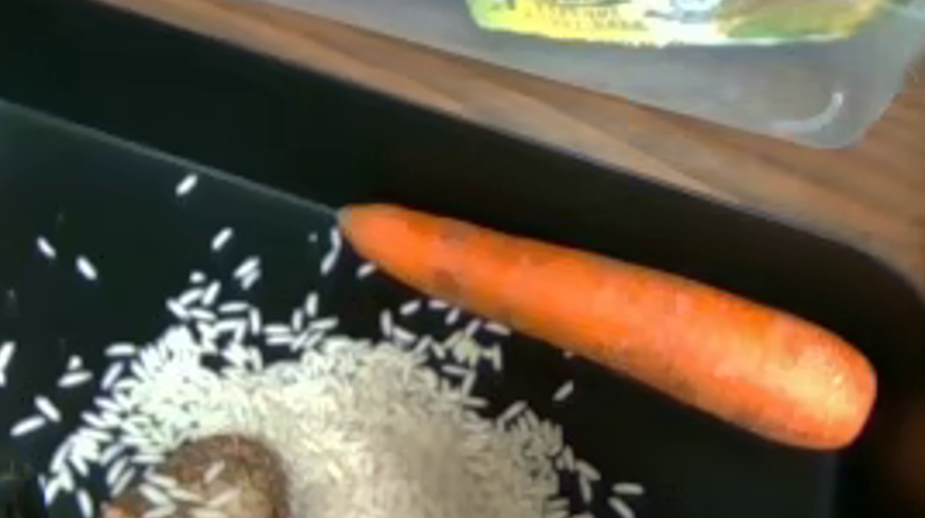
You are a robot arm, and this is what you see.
[request] Compared to 5 cm, is the carrot at 729,353 wider? (yes/no)
[reply] no
[request] What's your best estimate of how long the carrot at 729,353 is?
[reply] about 13.1 cm
[request] In this picture, how far from the camera is the carrot at 729,353?
[reply] about 26.4 cm
